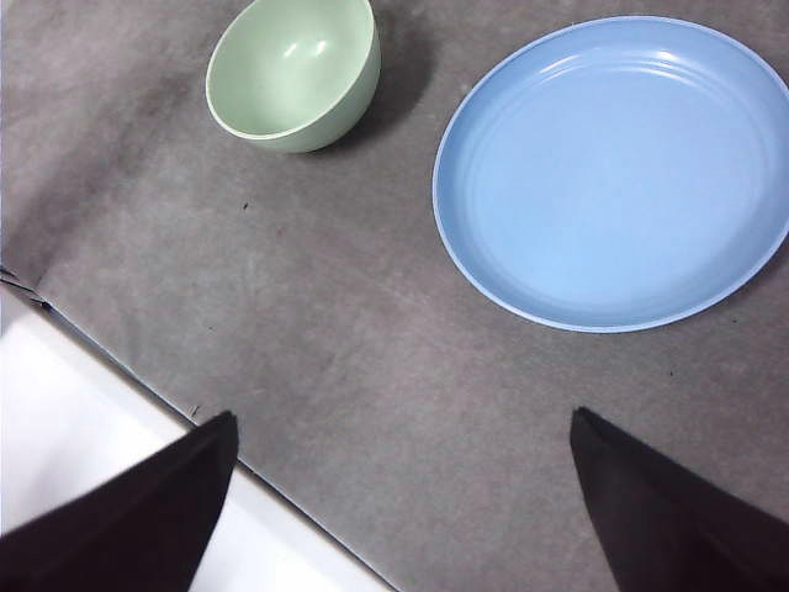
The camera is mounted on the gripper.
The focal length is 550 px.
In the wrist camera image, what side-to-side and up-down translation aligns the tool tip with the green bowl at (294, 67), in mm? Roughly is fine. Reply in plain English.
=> 90 millimeters left and 80 millimeters up, then it's aligned.
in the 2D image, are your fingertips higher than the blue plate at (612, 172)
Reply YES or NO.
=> NO.
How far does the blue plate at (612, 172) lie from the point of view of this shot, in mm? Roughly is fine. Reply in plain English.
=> The camera is 340 millimeters from the blue plate.
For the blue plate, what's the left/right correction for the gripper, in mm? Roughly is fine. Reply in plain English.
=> 126 millimeters right or so.
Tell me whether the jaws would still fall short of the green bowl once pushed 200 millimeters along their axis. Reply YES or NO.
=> YES.
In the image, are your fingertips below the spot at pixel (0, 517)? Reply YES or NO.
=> NO.
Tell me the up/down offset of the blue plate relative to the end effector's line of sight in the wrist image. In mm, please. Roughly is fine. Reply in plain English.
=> Should be 19 millimeters up.
